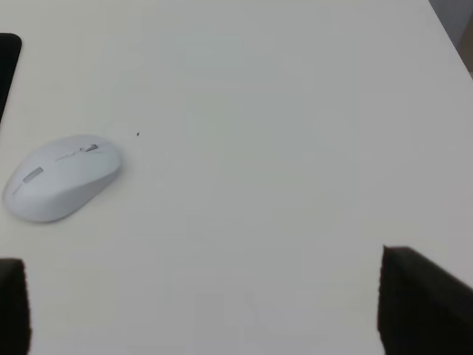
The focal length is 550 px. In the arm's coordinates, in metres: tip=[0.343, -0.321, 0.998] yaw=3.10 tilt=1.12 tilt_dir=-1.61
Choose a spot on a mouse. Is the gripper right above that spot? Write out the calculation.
Mouse: at (63, 177)
Where the gripper would land: below the image
Offset right in the image ≈ -0.095 m
Offset up in the image ≈ 0.220 m
Image right, in the arm's axes = (cos(yaw), sin(yaw)) = (cos(3.10), sin(3.10)) = (-0.999, 0.042)
Image up, in the arm's axes = (-sin(yaw), cos(yaw)) = (-0.042, -0.999)
Move = offset right * image right + offset up * image up = -0.095 * (-0.999, 0.042) + 0.220 * (-0.042, -0.999) = (0.086, -0.224) m
New position = tip + move = (0.343, -0.321) + (0.086, -0.224) = (0.429, -0.545) m
Length of the move = sqrt(0.086^2 + (-0.224)^2) = 0.240 m
Lined up (within 0.02 m)? 0.240 >= 0.02, so no
